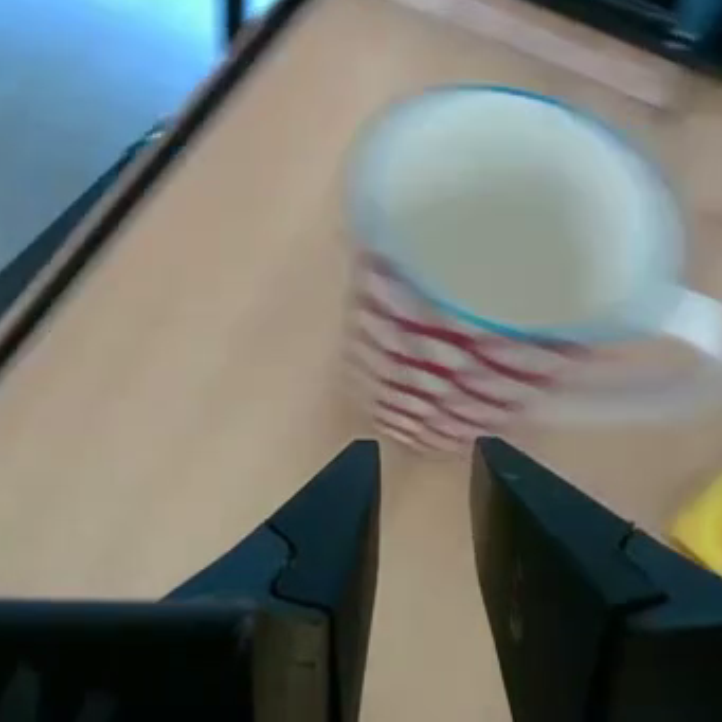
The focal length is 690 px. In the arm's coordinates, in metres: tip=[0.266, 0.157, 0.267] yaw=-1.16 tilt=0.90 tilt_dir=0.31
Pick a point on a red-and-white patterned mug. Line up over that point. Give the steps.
Red-and-white patterned mug: at (513, 212)
Where the gripper would land: (314, 664)
Gap right in the picture: about 0.038 m
Gap up in the picture: about 0.094 m
Picture right, in the arm's axes = (cos(yaw), sin(yaw)) = (cos(-1.16), sin(-1.16)) = (0.399, -0.917)
Picture up, in the arm's axes = (-sin(yaw), cos(yaw)) = (0.917, 0.399)
Move = gap right * picture right + gap up * picture up = 0.038 * (0.399, -0.917) + 0.094 * (0.917, 0.399) = (0.101, 0.003) m
New position = tip + move = (0.266, 0.157) + (0.101, 0.003) = (0.367, 0.160) m
Distance to move = sqrt(0.101^2 + 0.003^2) = 0.101 m
Already lined up (within 0.02 m)? 0.101 >= 0.02, so no
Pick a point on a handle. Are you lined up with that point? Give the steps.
Handle: at (589, 403)
Where the gripper would land: (314, 664)
Gap right in the picture: about 0.175 m
Gap up in the picture: about 0.162 m
Picture right, in the arm's axes = (cos(yaw), sin(yaw)) = (cos(-1.16), sin(-1.16)) = (0.399, -0.917)
Picture up, in the arm's axes = (-sin(yaw), cos(yaw)) = (0.917, 0.399)
Move = gap right * picture right + gap up * picture up = 0.175 * (0.399, -0.917) + 0.162 * (0.917, 0.399) = (0.218, -0.096) m
New position = tip + move = (0.266, 0.157) + (0.218, -0.096) = (0.484, 0.061) m
Distance to move = sqrt(0.218^2 + (-0.096)^2) = 0.238 m
Lined up (within 0.02 m)? 0.238 >= 0.02, so no
